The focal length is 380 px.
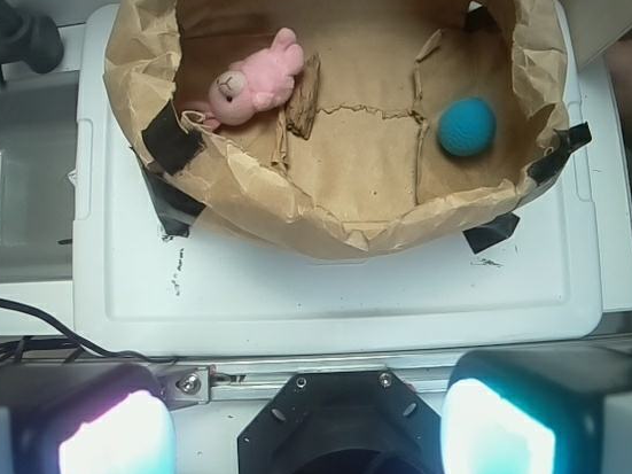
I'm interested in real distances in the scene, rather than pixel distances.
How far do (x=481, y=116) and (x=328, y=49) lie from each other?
130mm

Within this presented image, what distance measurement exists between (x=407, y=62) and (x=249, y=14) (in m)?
0.13

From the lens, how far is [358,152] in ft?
0.98

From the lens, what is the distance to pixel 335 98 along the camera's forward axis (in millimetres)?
303

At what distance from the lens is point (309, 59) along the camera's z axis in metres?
0.30

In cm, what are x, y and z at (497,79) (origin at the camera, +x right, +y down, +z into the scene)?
(14.3, -12.4, 30.2)

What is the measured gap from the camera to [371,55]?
1.012 ft

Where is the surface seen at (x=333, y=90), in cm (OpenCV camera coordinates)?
(1.4, -11.7, 30.4)

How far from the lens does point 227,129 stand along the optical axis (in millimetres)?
288

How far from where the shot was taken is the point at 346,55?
30.7 cm

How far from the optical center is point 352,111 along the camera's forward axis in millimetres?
304

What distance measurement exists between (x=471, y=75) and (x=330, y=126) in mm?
122

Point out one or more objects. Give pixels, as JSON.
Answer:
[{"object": "pink bunny toy", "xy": [250, 82]}, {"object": "blue ball", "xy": [468, 126]}, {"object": "white bench", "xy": [336, 284]}, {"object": "wide brown paper bag", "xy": [325, 218]}]

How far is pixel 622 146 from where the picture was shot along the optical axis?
0.31 meters
